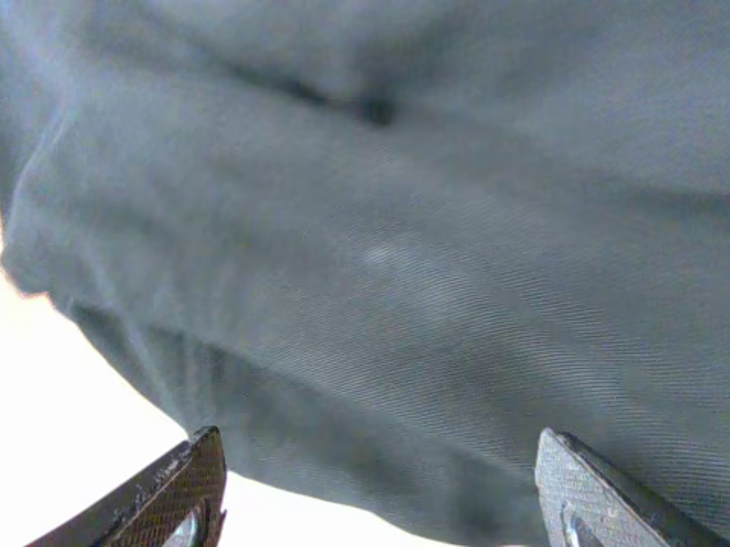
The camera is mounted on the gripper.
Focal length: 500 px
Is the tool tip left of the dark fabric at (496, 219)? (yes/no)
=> Yes.
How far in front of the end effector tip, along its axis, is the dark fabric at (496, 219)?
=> About 6.7 centimetres, forward only.
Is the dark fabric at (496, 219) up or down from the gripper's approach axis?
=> The gripper should go up.
